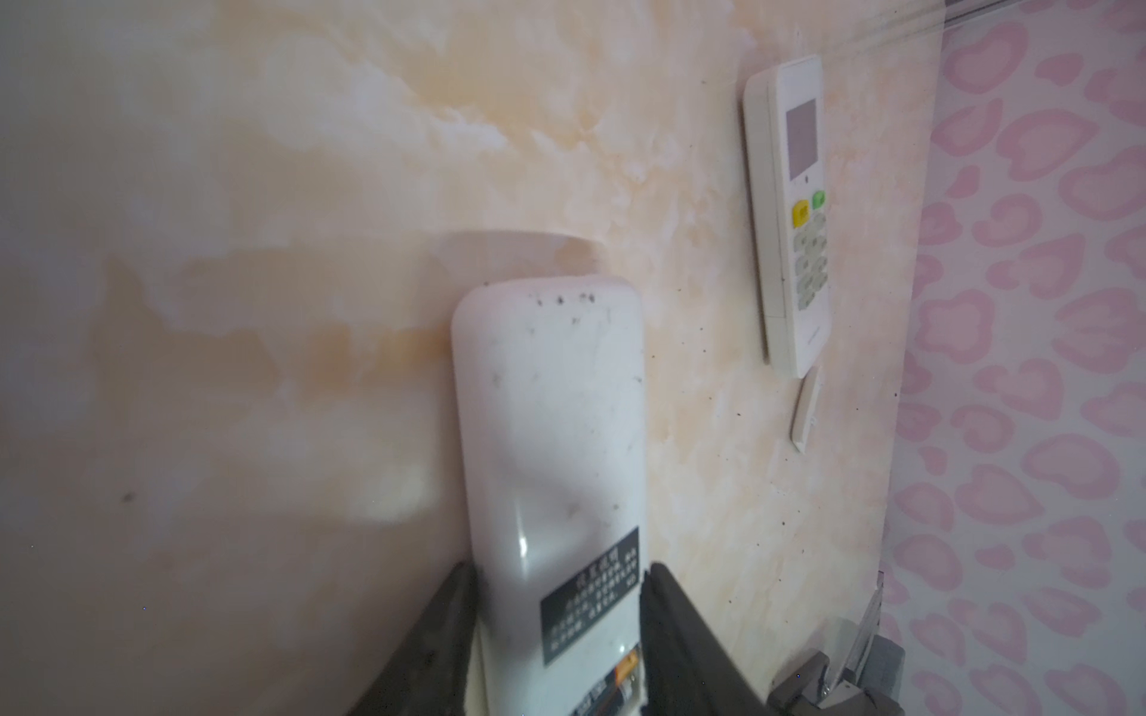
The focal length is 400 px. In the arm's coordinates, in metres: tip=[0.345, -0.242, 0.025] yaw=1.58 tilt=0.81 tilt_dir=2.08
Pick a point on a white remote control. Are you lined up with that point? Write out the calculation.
White remote control: pixel (785, 90)
Spot straight below the gripper: (554, 589)
Offset right in the picture ≈ 0.119 m
Offset up in the picture ≈ 0.141 m
Picture right, in the arm's axes = (cos(yaw), sin(yaw)) = (cos(1.58), sin(1.58)) = (-0.009, 1.000)
Picture up, in the arm's axes = (-sin(yaw), cos(yaw)) = (-1.000, -0.009)
Move = offset right × picture right + offset up × picture up = 0.119 × (-0.009, 1.000) + 0.141 × (-1.000, -0.009) = (-0.142, 0.118) m
New position = tip + move = (0.345, -0.242) + (-0.142, 0.118) = (0.203, -0.124) m
Distance to move = √((-0.142)² + 0.118²) = 0.185 m
Lined up (within 0.02 m)? 0.185 ≥ 0.02, so no
